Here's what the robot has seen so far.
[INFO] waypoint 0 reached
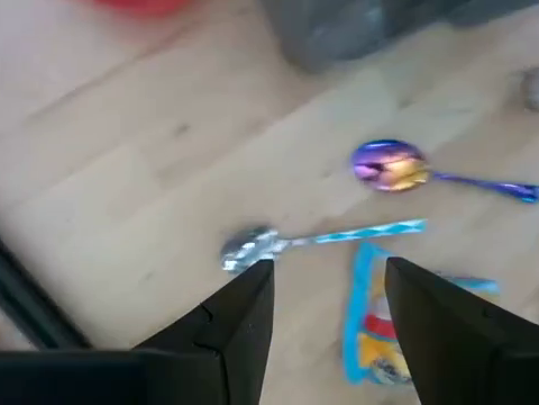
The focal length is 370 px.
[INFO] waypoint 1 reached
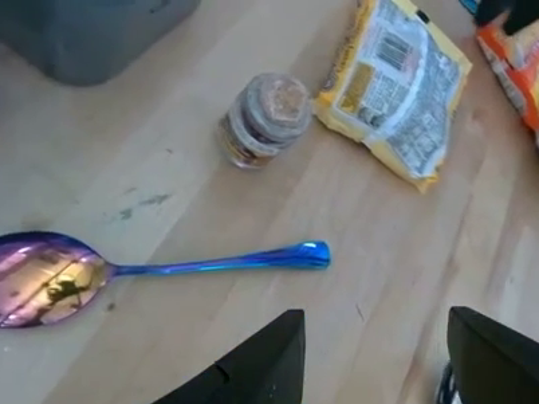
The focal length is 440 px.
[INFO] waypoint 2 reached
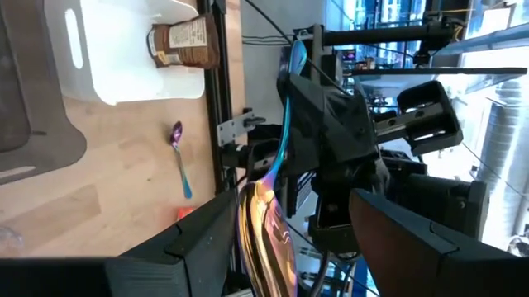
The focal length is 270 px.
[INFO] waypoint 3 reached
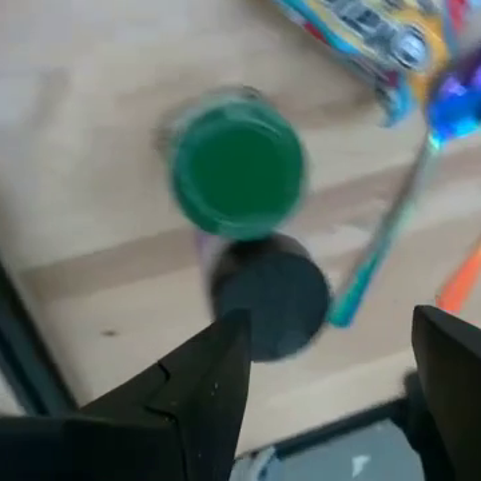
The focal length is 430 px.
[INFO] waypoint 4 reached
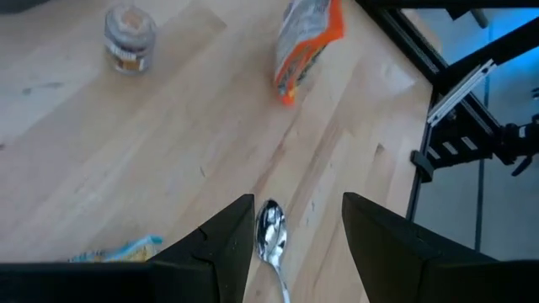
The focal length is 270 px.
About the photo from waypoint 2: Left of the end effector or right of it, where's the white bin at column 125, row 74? left
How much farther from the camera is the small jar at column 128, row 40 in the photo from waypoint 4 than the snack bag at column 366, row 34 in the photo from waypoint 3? 3.0 cm
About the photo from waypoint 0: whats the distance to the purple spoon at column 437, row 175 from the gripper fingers ~24.9 cm
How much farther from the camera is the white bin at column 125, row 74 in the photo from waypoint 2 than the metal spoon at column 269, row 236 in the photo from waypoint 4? 12.6 cm
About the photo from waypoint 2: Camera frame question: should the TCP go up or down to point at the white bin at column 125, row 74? up
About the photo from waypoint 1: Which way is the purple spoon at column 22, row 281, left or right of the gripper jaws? left
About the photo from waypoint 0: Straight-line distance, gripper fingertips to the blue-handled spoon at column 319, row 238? ~19.6 cm
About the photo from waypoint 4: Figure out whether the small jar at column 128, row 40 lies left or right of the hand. left
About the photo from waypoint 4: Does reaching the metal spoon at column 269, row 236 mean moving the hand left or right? left
